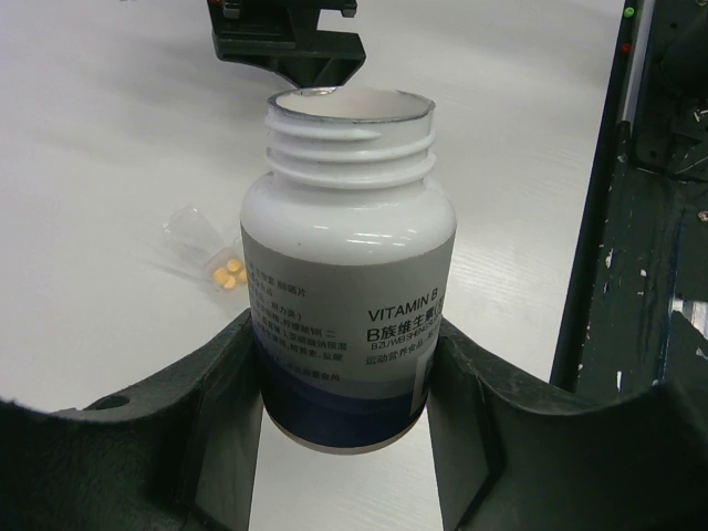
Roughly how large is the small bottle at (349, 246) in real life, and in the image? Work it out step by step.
Actual size ≈ 9.1 cm
Edges: (349, 87), (349, 453)
Size in pixels = 453 - 87 = 366 px
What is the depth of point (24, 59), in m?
0.373
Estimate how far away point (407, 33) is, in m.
0.394
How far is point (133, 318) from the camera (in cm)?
31.8
